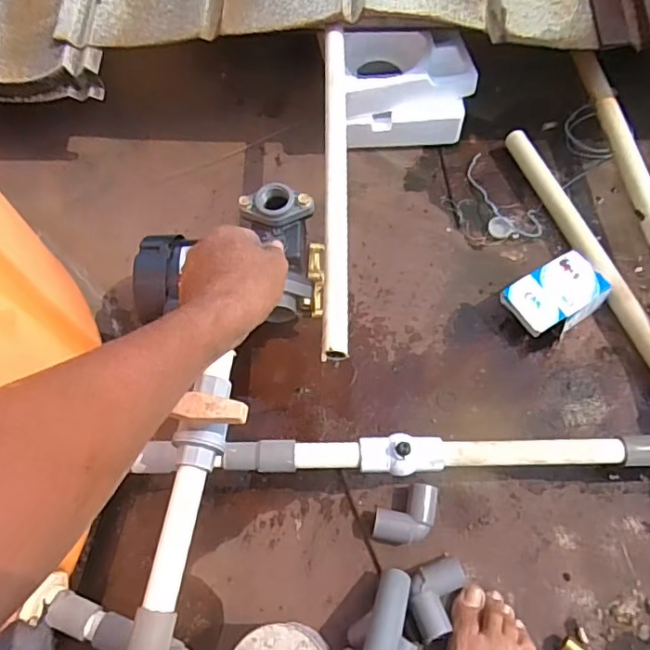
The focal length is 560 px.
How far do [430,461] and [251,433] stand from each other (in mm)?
237

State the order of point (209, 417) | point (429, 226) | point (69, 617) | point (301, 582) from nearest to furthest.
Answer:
1. point (209, 417)
2. point (69, 617)
3. point (301, 582)
4. point (429, 226)

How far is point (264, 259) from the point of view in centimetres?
44.4

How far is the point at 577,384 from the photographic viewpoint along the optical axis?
72.4 centimetres

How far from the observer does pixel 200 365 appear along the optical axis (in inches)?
14.75

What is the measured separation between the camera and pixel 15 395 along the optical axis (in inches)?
10.47

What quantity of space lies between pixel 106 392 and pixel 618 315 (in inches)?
26.92

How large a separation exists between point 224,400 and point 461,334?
15.62 inches

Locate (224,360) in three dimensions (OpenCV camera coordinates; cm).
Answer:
(-10.1, 3.6, 56.0)

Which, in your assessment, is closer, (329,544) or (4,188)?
(329,544)

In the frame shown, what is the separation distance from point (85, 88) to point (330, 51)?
37.8cm

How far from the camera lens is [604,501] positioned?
0.657 meters

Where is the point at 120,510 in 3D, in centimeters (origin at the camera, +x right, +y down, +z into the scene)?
(-25.1, 22.7, 68.2)

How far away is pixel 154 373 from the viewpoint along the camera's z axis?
328mm

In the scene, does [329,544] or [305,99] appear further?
[305,99]

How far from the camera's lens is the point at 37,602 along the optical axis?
54.9cm

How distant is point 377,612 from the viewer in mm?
565

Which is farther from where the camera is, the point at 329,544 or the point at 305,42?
the point at 305,42

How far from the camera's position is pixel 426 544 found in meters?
0.643

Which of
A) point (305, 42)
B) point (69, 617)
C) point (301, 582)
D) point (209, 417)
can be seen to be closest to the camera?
point (209, 417)

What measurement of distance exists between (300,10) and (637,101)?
0.619m

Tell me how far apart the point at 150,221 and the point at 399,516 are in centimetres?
59.1

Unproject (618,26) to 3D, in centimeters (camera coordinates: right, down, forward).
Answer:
(41.2, -41.9, 78.1)
